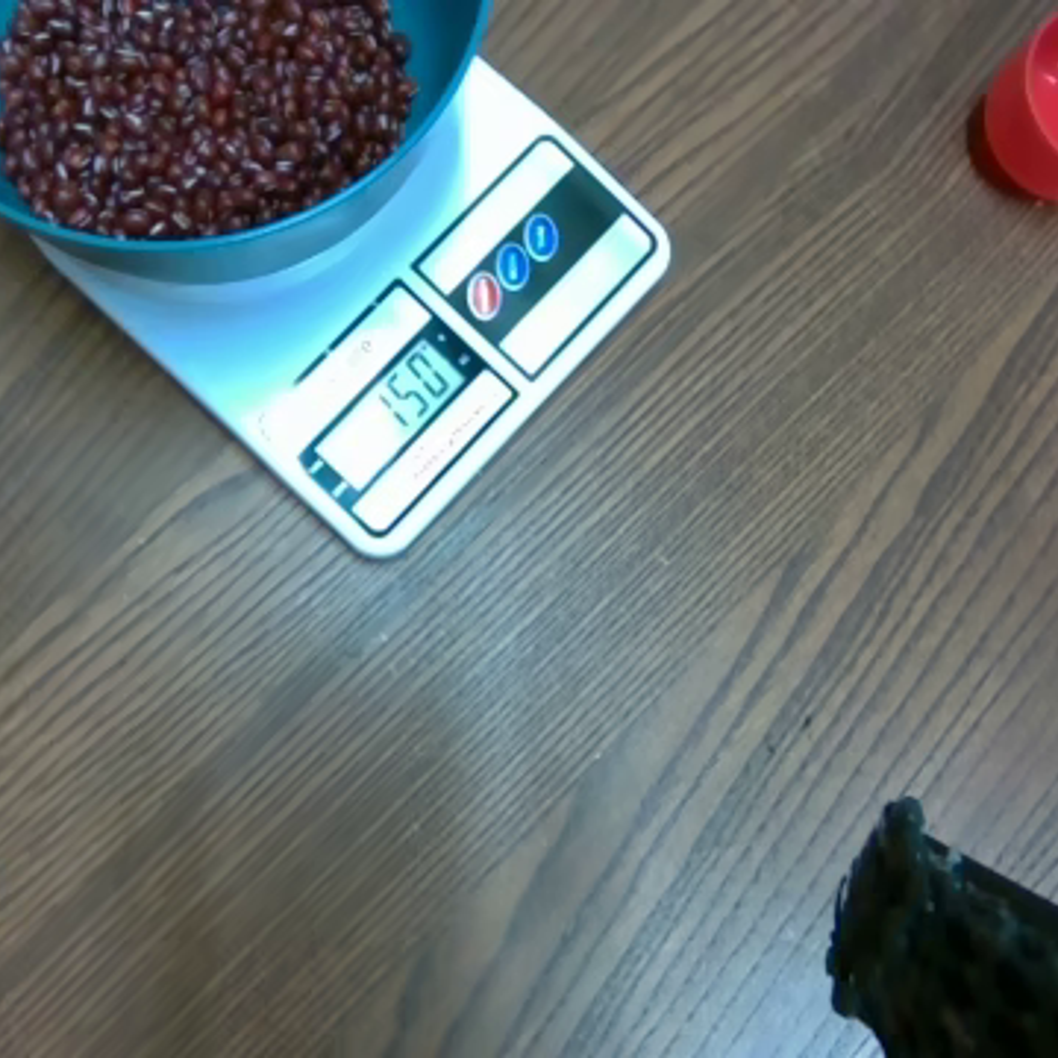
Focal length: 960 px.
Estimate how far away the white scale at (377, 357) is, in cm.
32.9
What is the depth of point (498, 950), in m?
0.305
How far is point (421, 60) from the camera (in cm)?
29.5
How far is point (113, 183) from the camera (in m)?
0.278
